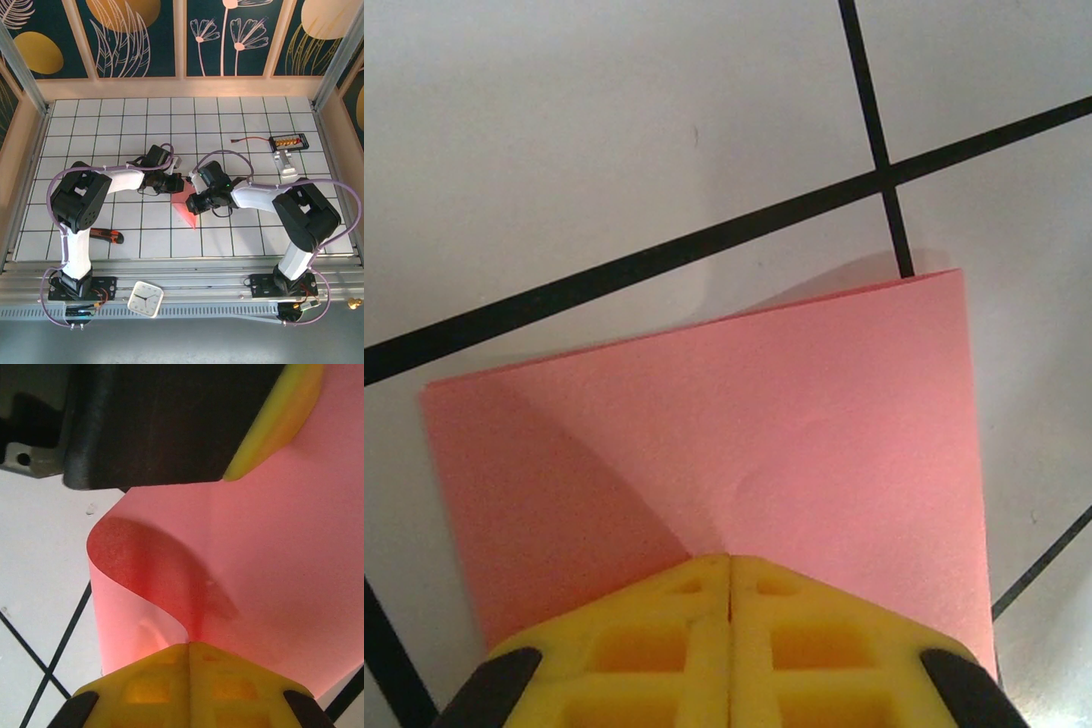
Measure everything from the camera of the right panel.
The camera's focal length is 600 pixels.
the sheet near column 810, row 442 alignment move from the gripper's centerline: 14 mm to the right, 17 mm up
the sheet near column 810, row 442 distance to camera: 100 mm
